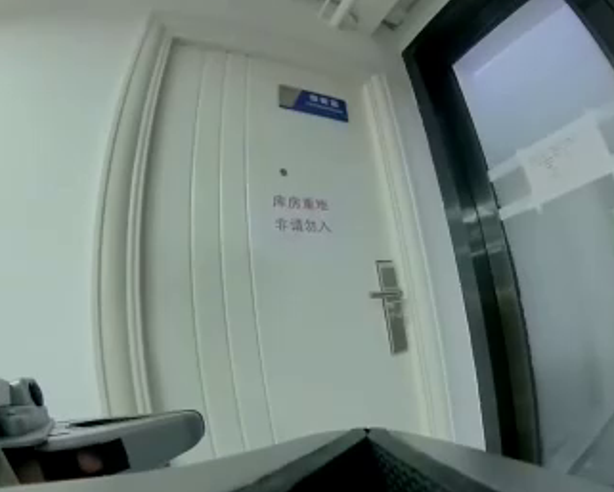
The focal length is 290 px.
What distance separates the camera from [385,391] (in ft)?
2.77

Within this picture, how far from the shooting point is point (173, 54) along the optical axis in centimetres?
94.7

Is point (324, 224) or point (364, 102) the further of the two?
point (364, 102)

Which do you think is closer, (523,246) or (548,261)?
(548,261)

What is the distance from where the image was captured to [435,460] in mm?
72

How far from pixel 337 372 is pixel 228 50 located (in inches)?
48.46

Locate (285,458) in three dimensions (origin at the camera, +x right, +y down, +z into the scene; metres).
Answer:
(-0.009, 0.068, 0.079)

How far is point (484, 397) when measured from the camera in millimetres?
909

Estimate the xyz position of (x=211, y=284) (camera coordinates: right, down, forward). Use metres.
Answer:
(-0.260, 0.099, 0.777)

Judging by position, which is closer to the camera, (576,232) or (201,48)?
(576,232)

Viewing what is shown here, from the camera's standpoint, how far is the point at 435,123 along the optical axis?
1258 millimetres

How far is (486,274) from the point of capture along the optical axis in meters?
1.04

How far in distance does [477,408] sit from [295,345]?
2.606 feet

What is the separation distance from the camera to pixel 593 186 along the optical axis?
0.67m

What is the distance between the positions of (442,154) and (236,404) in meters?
1.29

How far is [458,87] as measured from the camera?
1.24 metres

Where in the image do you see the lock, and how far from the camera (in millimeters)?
(389,307), 947 millimeters

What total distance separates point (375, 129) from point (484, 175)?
515 mm
